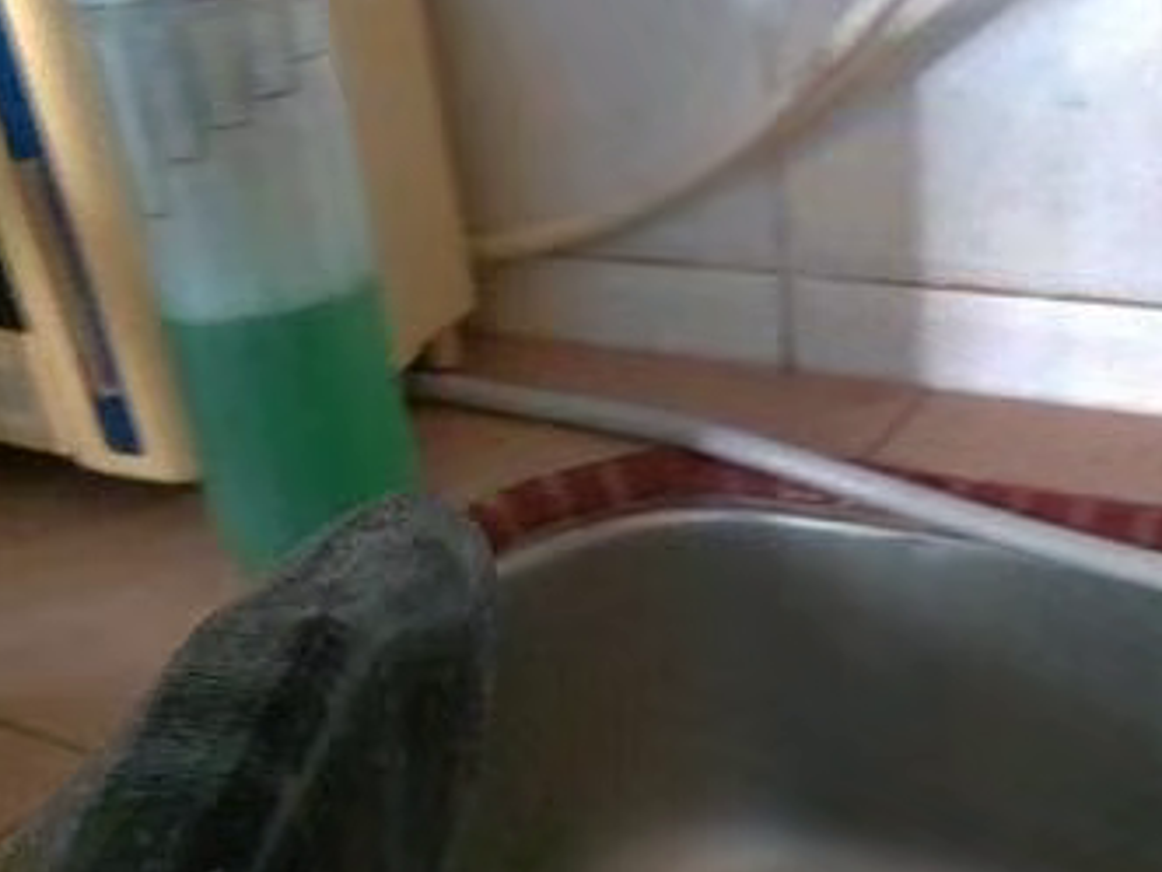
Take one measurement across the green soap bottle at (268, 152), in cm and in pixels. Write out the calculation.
Actual size ≈ 5.5 cm
Opposite edges: (133, 190), (349, 130)
Apparent size = √((349 - 133)² + (190 - 130)²) = 224 px
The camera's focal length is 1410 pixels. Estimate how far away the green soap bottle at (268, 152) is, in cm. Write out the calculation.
Distance = focal length · actual size / apparent size = 1410 · 5.5 / 224 = 34.6 cm
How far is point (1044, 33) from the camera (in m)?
0.419
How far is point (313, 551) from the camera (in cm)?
8.7
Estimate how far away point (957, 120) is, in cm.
44.4
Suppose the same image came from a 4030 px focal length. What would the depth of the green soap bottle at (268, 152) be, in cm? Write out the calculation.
Distance = focal length · actual size / apparent size = 4030 · 5.5 / 224 = 99.0 cm
